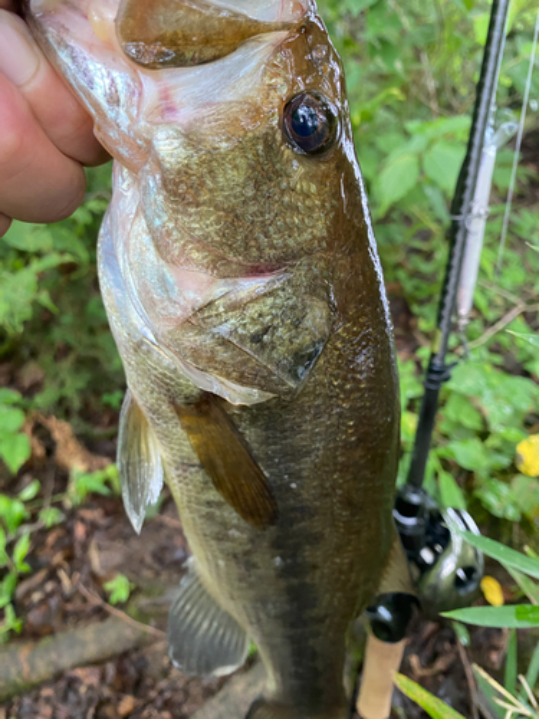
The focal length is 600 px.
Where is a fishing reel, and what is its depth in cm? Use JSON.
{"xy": [439, 551], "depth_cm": 36.8}
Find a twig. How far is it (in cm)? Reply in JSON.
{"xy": [120, 613], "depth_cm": 53.7}
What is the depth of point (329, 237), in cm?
25.3
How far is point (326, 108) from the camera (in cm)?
23.2
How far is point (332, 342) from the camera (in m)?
0.27
